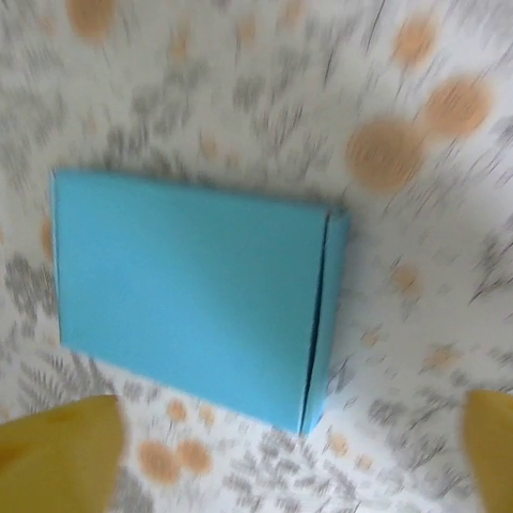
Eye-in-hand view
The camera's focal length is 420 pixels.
[request] Is the box at 201,289 less than 9.6 cm away from the gripper tips or not? Answer yes or no.
[reply] no
